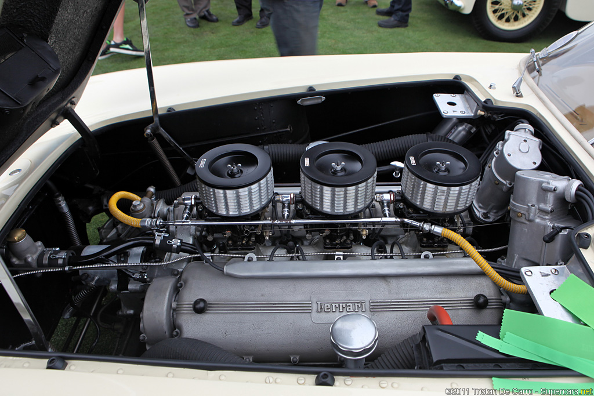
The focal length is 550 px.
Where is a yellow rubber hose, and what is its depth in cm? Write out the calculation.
Location: (484, 264)
Edge pixels: (443, 229), (524, 294)
Size in pixels = sqrt((524 - 443)**2 + (294 - 229)**2) = 104 px
True size ~ 18.1 cm
Distance = focal length * true size / size in pixels = 550 * 18.1 / 104 = 95.7 cm
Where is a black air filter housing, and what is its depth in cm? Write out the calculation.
Location: (235, 180)
Edge pixels: (198, 180), (273, 179)
Size in pixels = sqrt((273 - 198)**2 + (180 - 179)**2) = 75 px
True size ~ 14.1 cm
Distance = focal length * true size / size in pixels = 550 * 14.1 / 75 = 103.4 cm
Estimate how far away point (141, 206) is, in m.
1.15
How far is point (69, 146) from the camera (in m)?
1.14
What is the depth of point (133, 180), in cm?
136.1
